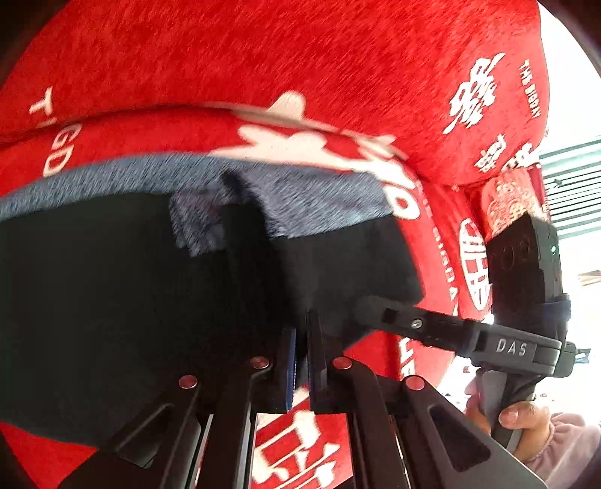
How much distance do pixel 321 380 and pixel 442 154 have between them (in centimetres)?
48.4

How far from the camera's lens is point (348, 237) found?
0.200m

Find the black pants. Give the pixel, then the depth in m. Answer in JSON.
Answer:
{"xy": [112, 301], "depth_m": 0.109}

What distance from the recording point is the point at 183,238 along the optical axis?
14.2 centimetres

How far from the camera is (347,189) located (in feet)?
0.718

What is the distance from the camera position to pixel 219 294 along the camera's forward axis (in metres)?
0.148

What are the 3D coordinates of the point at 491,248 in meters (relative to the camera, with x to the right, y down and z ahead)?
(0.172, -0.007, 0.158)

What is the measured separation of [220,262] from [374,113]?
259mm

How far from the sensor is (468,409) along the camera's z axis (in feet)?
0.378

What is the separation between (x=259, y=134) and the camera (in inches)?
9.11

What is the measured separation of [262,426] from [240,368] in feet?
0.414

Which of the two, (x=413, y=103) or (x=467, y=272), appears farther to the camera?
(x=467, y=272)

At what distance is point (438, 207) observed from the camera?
0.496 m

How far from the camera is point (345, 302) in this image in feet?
0.575

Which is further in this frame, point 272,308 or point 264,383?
point 272,308

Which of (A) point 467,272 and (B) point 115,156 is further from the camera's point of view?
(A) point 467,272

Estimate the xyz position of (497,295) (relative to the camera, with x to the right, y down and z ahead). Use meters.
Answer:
(0.160, 0.032, 0.137)

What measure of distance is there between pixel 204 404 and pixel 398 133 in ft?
1.279
